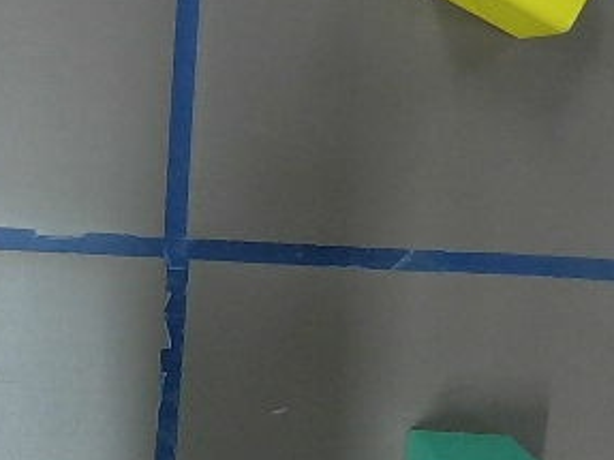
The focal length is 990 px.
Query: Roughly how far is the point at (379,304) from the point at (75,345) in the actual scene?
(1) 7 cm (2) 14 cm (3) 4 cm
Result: (2) 14 cm
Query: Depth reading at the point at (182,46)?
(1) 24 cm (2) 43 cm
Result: (2) 43 cm
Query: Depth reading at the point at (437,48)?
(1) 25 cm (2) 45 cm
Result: (2) 45 cm
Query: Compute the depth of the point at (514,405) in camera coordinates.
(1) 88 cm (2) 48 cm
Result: (2) 48 cm
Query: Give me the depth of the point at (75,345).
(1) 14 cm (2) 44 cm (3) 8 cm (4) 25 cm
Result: (2) 44 cm
